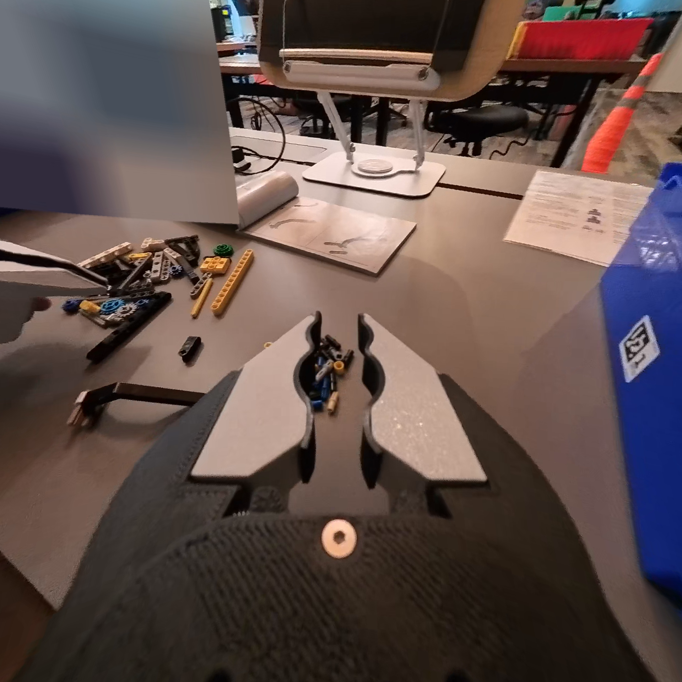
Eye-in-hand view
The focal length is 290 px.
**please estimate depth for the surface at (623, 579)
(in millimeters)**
~136 millimeters.

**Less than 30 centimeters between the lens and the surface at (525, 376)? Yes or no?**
Yes.

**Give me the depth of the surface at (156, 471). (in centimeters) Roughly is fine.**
~6 centimeters.

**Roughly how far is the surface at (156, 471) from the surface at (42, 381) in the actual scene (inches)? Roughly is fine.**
~9 inches.

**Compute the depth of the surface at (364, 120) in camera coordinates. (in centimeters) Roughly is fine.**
~357 centimeters.

